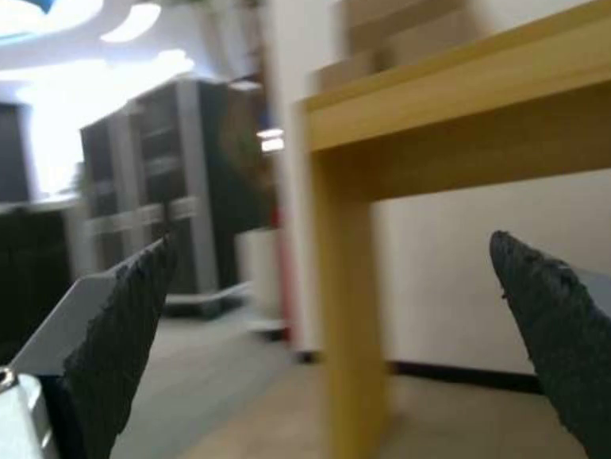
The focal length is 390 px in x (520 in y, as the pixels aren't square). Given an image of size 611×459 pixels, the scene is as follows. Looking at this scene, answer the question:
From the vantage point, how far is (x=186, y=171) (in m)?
2.688

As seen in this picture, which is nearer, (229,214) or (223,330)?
(223,330)

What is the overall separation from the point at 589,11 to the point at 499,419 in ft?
2.882

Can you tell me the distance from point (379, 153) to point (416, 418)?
66.1 cm

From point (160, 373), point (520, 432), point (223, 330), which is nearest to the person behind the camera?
point (520, 432)

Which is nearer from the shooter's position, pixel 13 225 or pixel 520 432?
pixel 520 432

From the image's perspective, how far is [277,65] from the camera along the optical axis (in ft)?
5.670

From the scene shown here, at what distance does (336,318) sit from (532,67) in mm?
604

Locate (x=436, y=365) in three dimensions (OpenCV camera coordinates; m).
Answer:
(0.500, 0.390, 1.430)

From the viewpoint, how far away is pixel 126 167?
2.814m

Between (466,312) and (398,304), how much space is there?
0.837ft

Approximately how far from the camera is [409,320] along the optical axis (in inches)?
58.40

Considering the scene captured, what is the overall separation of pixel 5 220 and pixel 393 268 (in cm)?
154.6

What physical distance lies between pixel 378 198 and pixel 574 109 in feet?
1.798

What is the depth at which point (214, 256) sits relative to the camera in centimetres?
285.9

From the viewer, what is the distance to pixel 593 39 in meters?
0.637

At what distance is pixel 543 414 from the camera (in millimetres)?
1124

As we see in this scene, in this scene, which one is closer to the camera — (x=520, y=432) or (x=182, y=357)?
(x=520, y=432)

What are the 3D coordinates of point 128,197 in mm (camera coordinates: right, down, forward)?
(-1295, -174, 2789)

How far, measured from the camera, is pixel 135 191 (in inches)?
109.09

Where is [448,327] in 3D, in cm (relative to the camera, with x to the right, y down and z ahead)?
(53.4, 27.5, 140.4)

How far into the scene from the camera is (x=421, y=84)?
2.589 feet

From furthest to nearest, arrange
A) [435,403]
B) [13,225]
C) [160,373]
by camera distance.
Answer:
[160,373] > [13,225] > [435,403]
